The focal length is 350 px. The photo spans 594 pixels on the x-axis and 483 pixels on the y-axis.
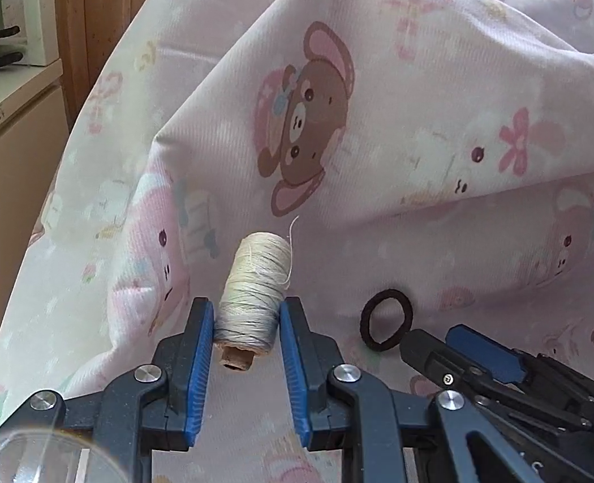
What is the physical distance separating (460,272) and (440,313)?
33 millimetres

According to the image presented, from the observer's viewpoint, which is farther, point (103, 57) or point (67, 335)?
point (103, 57)

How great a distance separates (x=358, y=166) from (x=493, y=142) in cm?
7.2

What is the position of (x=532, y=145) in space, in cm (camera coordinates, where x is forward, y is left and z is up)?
(13.0, -11.2, 4.1)

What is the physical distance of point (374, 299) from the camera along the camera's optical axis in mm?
211

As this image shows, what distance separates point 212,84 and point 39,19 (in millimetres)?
329

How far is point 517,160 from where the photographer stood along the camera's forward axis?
0.136 m

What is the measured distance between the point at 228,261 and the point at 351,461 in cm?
13.9

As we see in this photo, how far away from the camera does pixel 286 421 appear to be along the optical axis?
175mm

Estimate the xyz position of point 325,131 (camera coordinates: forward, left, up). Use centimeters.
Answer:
(17.5, -1.6, 5.7)

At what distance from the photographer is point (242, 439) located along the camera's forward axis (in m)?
0.162

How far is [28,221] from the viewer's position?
35.9cm

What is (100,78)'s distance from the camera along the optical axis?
0.620 ft

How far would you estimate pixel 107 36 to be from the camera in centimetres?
44.2

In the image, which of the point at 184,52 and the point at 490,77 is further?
the point at 184,52

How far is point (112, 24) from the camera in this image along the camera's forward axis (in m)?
0.428

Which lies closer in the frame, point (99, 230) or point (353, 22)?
point (353, 22)
